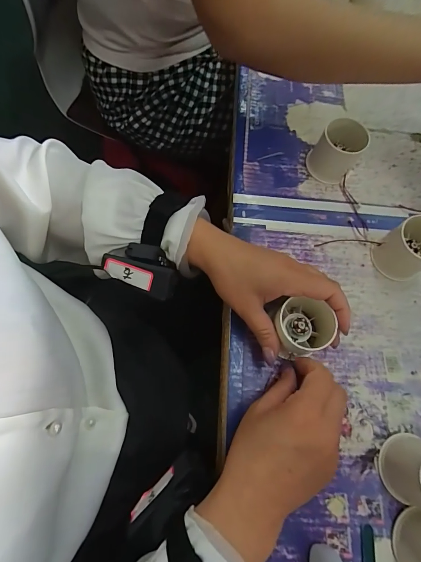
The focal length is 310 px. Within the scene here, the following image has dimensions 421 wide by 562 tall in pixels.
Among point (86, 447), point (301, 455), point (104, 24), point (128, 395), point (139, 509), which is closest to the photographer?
point (301, 455)

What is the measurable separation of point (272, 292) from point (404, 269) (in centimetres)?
17.4

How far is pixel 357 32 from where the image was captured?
27.8cm

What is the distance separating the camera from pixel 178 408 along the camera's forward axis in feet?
1.143

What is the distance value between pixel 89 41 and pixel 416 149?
545 mm

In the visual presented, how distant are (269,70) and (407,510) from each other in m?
0.453

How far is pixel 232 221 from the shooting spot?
350mm

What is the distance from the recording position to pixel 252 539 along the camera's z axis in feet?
0.649

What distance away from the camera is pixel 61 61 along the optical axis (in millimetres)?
655

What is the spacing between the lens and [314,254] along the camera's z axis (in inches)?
13.50

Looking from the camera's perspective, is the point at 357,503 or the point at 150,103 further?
the point at 150,103

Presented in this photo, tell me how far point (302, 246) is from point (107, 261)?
20.8cm

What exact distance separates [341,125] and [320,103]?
3.99 inches

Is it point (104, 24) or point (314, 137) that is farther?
point (104, 24)

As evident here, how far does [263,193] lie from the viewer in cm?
36.7

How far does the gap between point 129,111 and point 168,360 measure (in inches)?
17.78

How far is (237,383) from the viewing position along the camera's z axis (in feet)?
0.952

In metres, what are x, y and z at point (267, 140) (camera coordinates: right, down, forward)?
(0.072, -0.177, 0.389)

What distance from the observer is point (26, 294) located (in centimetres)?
20.9

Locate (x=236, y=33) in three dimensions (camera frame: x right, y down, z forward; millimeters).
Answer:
(28, -264, 330)

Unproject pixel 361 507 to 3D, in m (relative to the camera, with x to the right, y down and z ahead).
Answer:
(0.130, 0.195, 0.263)

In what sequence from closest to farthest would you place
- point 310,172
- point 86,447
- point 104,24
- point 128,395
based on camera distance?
1. point 86,447
2. point 128,395
3. point 310,172
4. point 104,24
